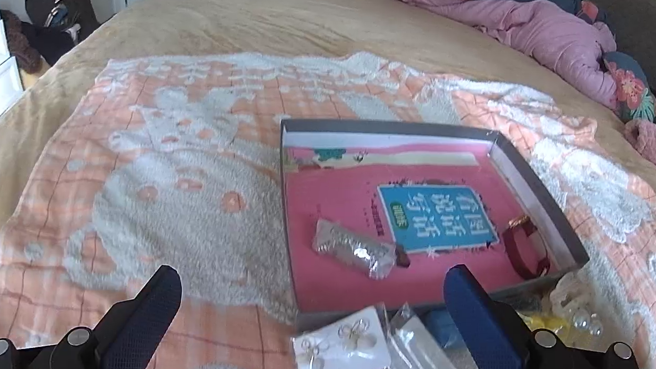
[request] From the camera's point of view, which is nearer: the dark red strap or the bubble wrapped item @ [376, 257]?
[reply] It's the bubble wrapped item.
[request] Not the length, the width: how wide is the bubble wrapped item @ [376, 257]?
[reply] Looks like 2.7 centimetres.
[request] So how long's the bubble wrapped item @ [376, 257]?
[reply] around 7.0 centimetres
